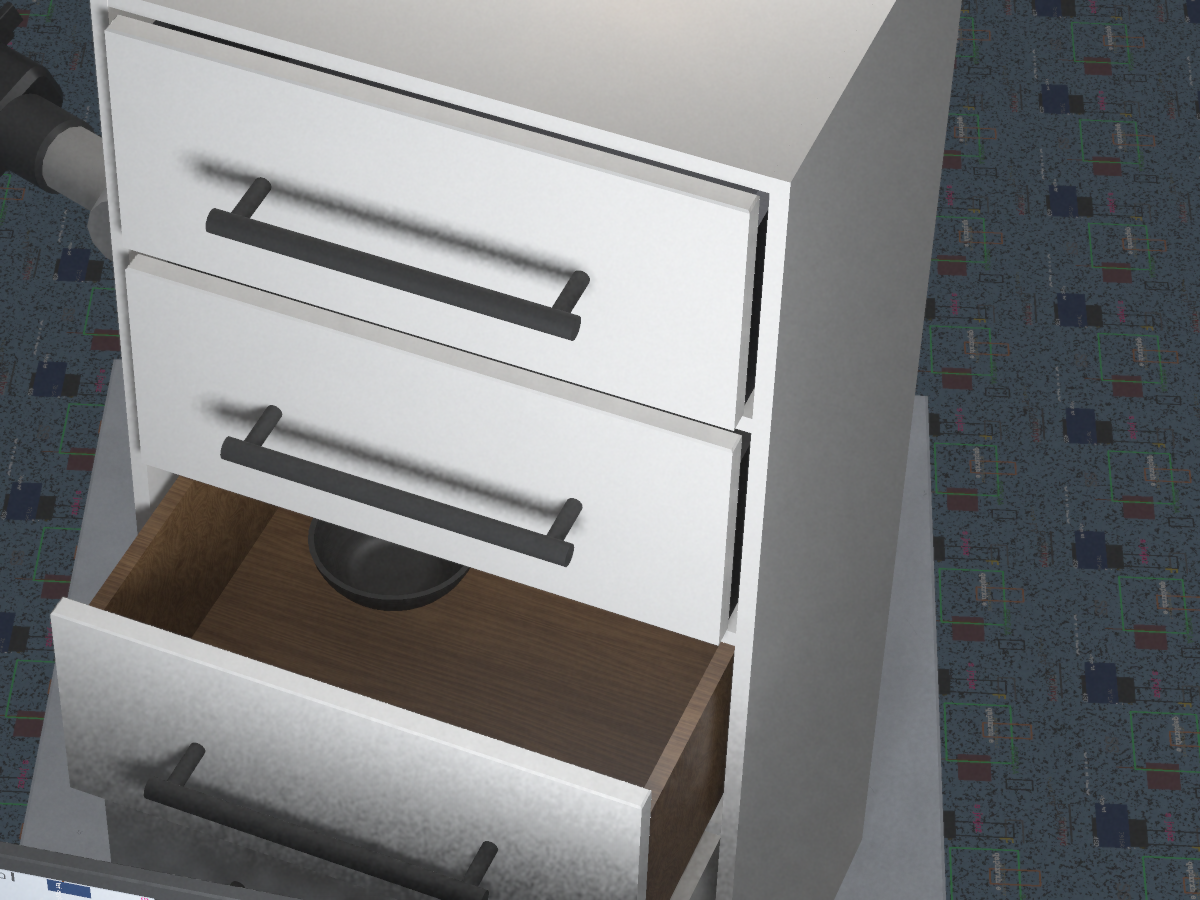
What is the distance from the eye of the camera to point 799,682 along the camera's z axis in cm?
181.3

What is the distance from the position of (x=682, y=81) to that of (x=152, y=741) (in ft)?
1.40

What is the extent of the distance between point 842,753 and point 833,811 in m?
0.04

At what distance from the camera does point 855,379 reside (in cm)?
172.7

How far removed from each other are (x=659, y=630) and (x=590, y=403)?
0.28 m

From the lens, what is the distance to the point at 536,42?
5.078 feet

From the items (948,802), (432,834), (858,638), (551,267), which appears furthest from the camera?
(948,802)

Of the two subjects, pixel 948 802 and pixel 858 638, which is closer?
pixel 858 638

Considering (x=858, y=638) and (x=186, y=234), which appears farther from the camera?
(x=858, y=638)

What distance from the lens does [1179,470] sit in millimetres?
3596

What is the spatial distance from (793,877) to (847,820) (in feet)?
0.39

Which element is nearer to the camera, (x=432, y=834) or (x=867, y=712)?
(x=432, y=834)

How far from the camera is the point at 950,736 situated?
3343mm

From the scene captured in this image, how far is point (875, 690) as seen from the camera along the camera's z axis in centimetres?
202.9

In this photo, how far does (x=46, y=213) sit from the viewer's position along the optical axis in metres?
3.82

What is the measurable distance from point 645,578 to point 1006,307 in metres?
2.14

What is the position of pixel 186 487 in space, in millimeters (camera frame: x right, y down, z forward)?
(-200, 18, 1785)

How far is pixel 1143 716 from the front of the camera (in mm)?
3366

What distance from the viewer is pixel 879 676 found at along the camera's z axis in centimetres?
202.8

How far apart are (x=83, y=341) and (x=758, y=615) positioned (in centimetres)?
210.5

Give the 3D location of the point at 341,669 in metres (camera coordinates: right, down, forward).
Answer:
(-0.129, 0.109, 1.836)

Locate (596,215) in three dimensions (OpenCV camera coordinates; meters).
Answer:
(-0.001, -0.097, 1.524)

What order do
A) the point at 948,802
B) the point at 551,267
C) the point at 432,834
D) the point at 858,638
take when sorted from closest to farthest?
the point at 551,267 < the point at 432,834 < the point at 858,638 < the point at 948,802
